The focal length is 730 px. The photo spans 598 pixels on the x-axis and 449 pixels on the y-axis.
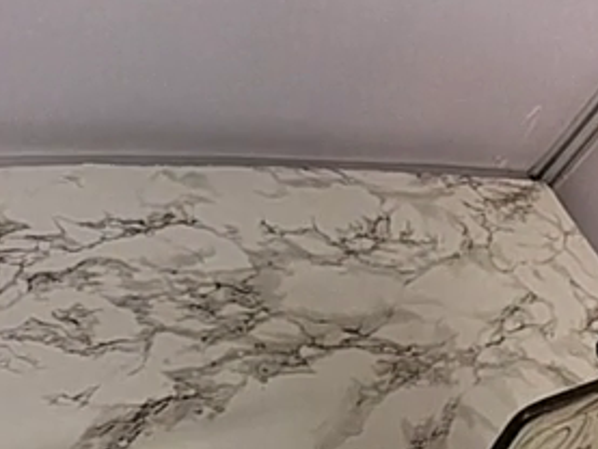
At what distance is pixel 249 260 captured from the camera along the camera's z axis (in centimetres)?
59.4

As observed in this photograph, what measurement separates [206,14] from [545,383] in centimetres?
44.6

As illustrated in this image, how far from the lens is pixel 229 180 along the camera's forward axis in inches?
25.84

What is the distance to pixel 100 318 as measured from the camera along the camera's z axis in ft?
1.615

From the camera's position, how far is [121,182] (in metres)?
0.595

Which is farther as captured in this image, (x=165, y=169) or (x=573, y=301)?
(x=573, y=301)

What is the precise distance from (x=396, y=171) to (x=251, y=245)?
0.238m

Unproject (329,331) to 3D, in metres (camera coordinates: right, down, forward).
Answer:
(0.024, 0.085, 0.575)

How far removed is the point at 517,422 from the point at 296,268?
360mm

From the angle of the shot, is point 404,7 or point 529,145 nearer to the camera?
point 404,7

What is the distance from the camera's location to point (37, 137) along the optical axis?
0.579 meters

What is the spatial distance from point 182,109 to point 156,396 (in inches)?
10.58

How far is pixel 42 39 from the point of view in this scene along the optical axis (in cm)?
51.5

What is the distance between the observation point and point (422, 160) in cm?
84.2

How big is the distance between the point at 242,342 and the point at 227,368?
0.029 m

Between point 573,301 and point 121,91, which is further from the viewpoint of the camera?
point 573,301

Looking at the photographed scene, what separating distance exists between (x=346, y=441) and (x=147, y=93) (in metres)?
0.325

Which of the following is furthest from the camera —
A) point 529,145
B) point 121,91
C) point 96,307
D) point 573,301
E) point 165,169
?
point 529,145

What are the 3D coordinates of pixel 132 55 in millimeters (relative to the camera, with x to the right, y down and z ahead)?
(-133, -136, 566)

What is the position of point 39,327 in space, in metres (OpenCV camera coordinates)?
(-0.175, 0.065, 0.467)

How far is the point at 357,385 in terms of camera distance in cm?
54.8

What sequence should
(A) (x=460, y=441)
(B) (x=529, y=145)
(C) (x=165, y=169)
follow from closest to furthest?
(A) (x=460, y=441)
(C) (x=165, y=169)
(B) (x=529, y=145)

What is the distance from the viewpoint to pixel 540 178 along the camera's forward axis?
960 mm
